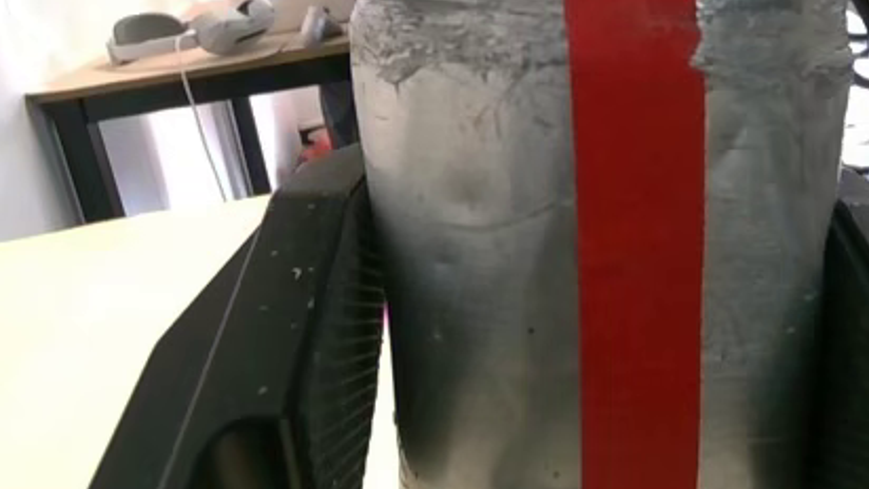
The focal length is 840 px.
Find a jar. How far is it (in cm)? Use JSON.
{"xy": [587, 306], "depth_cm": 6.7}
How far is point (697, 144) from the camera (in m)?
0.065
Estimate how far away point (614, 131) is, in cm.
6.4
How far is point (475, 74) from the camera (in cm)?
6.6
